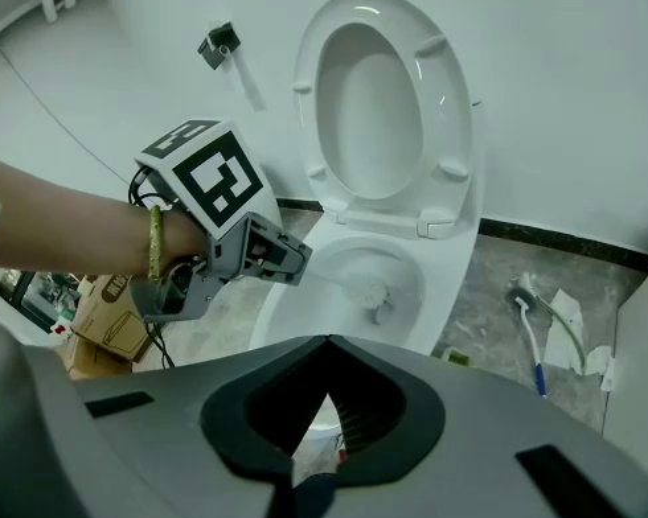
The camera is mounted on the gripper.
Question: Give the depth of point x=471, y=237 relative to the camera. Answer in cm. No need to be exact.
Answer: 33

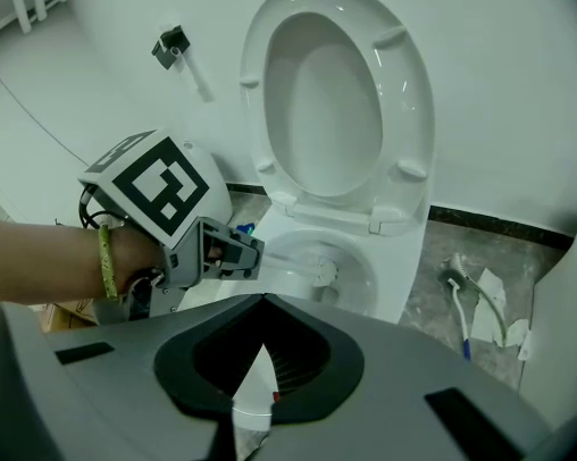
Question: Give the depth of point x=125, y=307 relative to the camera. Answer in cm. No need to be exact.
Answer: 10

